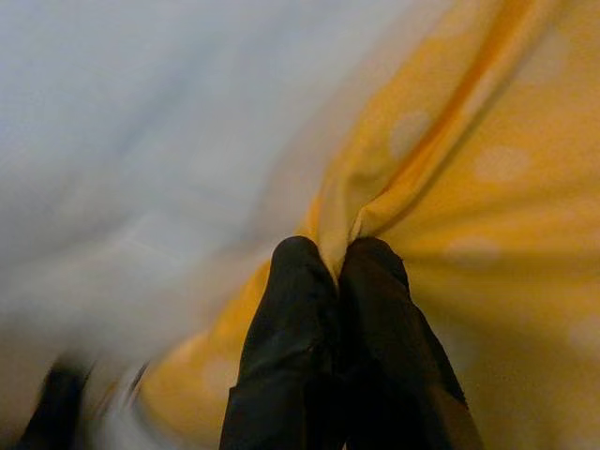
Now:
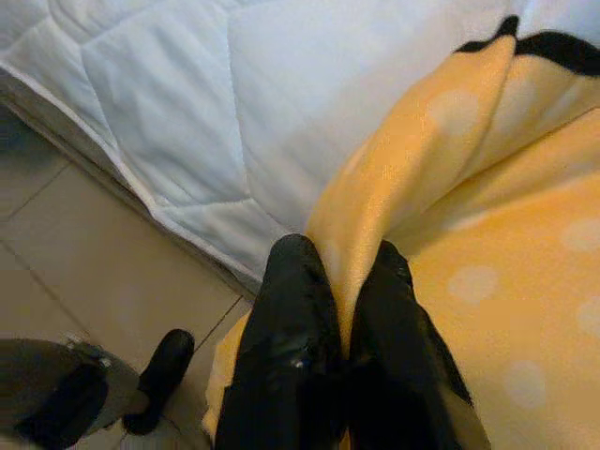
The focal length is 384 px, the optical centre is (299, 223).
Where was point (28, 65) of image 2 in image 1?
out of view
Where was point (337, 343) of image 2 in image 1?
on the gripper
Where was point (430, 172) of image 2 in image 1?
moved
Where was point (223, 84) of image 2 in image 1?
out of view
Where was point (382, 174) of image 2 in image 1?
moved
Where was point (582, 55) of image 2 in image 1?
out of view
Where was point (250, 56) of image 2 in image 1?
out of view
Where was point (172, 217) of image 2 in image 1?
out of view
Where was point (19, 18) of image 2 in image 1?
out of view
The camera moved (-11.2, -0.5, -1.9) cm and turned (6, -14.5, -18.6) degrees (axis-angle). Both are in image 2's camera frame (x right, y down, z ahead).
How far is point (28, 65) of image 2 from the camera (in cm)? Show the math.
Same point in image 1: out of view, so can't triangulate
Estimated depth ≈ 26.0 cm
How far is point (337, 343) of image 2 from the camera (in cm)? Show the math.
Same point in image 1: it moves with the camera, so can't triangulate
Estimated depth ≈ 6.4 cm
